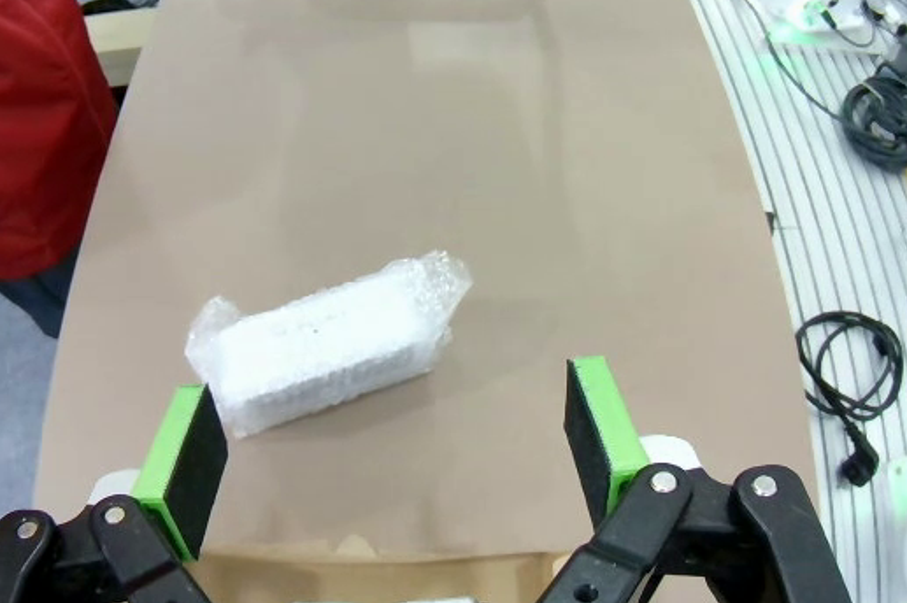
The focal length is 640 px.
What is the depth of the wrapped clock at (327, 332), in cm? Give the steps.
True size ≈ 17.7 cm
Edge pixels: (201, 378), (470, 282)
Apparent size = √((470 - 201)² + (378 - 282)²) = 286 px
Distance from the camera = focal length · true size / apparent size = 640 · 17.7 / 286 = 39.6 cm
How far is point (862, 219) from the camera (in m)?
0.642
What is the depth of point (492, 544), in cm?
38.4
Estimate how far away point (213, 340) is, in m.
0.379
